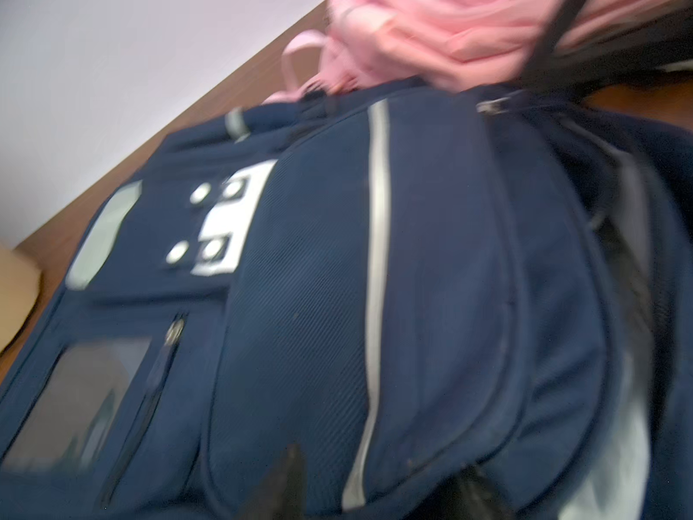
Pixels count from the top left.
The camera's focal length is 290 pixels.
3D distance between the spot at pixel <140, 417> and the spot at pixel <537, 52>:
27.0 centimetres
sensor-to-spot at pixel <526, 386> distance:
7.8 centimetres
est. distance the spot at pixel <49, 353> to the spot at pixel <195, 140>:
20.2 centimetres
distance camera to the spot at pixel <195, 140>:
30.4 centimetres
dist the spot at pixel <199, 286> to the spot at pixel <526, 386>:
18.7 centimetres
the spot at pixel <49, 353>/the spot at pixel <112, 181> farther from lens:
the spot at pixel <112, 181>
distance from camera to the spot at pixel <140, 417>:
16.8 centimetres
